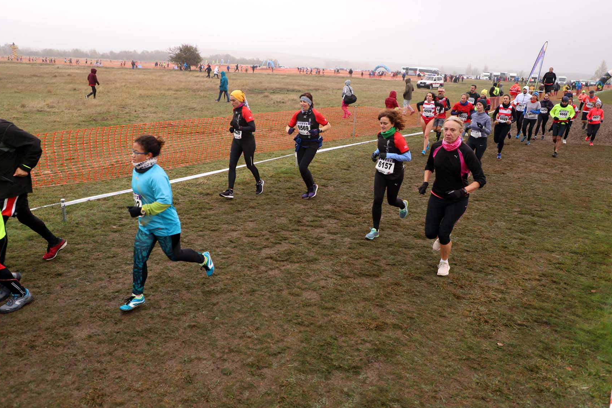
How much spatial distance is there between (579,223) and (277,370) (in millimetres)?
6818

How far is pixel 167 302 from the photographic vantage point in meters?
4.75

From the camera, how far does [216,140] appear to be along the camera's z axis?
46.9 feet

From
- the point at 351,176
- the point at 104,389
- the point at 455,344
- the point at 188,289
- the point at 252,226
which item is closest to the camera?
the point at 104,389

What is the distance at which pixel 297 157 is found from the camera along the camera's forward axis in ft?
27.9

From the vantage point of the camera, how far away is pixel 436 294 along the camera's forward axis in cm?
516

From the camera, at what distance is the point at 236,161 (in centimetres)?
817

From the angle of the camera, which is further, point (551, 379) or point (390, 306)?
point (390, 306)

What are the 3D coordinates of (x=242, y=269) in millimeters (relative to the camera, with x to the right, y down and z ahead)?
(-849, 870, 5590)

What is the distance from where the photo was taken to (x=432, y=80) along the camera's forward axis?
5093 centimetres

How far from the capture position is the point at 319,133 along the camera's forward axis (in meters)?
8.08

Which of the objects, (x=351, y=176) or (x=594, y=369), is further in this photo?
(x=351, y=176)

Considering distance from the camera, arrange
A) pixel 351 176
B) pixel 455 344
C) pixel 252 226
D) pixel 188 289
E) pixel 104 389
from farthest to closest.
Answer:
1. pixel 351 176
2. pixel 252 226
3. pixel 188 289
4. pixel 455 344
5. pixel 104 389

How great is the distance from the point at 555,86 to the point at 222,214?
2930 cm

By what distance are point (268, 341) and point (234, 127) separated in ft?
16.0

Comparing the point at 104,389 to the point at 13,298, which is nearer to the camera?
the point at 104,389

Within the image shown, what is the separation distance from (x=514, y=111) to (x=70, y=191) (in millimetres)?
15478

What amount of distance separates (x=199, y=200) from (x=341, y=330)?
4.80m

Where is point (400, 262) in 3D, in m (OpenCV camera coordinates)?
(1.35, 0.83, 6.02)

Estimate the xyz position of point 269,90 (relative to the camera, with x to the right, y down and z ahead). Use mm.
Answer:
(-3109, -9776, 35814)

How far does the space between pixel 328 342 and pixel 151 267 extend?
8.89 feet

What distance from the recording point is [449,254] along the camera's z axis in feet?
20.4

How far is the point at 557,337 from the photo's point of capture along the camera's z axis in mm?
4369
